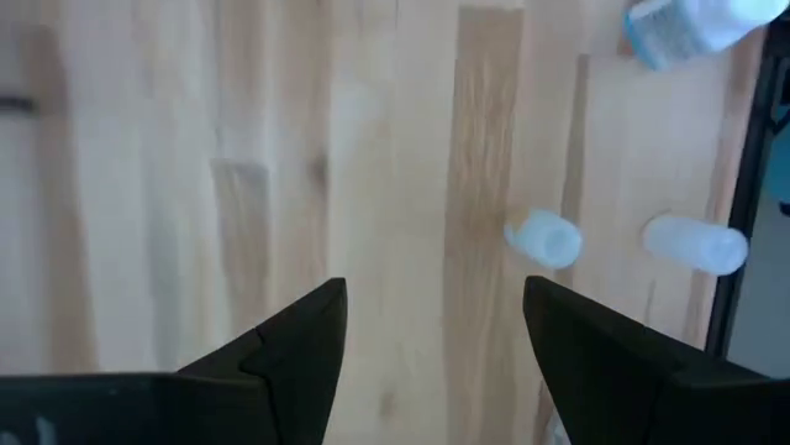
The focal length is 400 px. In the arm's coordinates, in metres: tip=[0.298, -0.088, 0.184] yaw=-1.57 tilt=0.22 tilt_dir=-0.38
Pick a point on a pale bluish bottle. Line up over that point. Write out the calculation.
Pale bluish bottle: pixel (679, 30)
Spot straight below the gripper: (392, 216)
Offset right in the picture ≈ 0.174 m
Offset up in the picture ≈ 0.119 m
Picture right, in the arm's axes = (cos(yaw), sin(yaw)) = (cos(-1.57), sin(-1.57)) = (0.001, -1.000)
Picture up, in the arm's axes = (-sin(yaw), cos(yaw)) = (1.000, 0.001)
Move = offset right × picture right + offset up × picture up = 0.174 × (0.001, -1.000) + 0.119 × (1.000, 0.001) = (0.119, -0.174) m
Goal = tip + move = (0.298, -0.088) + (0.119, -0.174) = (0.417, -0.262) m
Length of the move = √(0.119² + (-0.174)²) = 0.211 m
Already lined up (within 0.02 m)? 0.211 ≥ 0.02, so no
